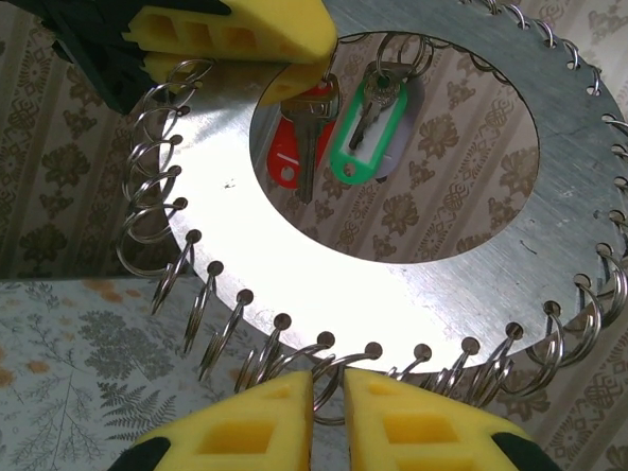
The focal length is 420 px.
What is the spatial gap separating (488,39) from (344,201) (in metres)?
0.613

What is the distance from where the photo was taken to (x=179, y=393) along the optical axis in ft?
1.716

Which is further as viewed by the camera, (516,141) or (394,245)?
(394,245)

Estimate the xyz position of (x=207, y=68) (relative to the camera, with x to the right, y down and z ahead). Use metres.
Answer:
(-0.036, -0.056, 0.138)

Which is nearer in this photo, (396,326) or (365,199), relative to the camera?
(396,326)

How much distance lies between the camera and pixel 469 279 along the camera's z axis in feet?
0.335

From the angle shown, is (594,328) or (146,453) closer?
(146,453)

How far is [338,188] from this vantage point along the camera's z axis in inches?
29.86

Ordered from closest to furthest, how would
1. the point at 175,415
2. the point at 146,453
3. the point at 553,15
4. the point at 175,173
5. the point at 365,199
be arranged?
the point at 146,453 → the point at 175,173 → the point at 175,415 → the point at 553,15 → the point at 365,199

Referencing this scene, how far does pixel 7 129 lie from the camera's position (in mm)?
569

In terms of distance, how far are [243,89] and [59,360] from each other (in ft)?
1.610

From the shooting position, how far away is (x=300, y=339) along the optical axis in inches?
3.88

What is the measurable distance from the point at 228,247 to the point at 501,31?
11.7 cm

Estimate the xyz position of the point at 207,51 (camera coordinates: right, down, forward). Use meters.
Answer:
(-0.035, -0.060, 0.135)

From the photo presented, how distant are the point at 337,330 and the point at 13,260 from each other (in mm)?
734

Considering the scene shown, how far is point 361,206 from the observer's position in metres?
0.728

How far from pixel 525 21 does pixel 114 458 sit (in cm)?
47.6

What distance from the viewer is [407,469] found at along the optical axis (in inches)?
2.27

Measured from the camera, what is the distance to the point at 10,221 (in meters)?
0.625

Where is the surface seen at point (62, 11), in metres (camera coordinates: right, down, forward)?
(-0.077, -0.069, 0.127)

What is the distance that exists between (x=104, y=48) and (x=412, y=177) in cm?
57.8

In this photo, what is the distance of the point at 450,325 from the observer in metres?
0.098

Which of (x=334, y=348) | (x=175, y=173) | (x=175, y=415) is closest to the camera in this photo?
(x=334, y=348)
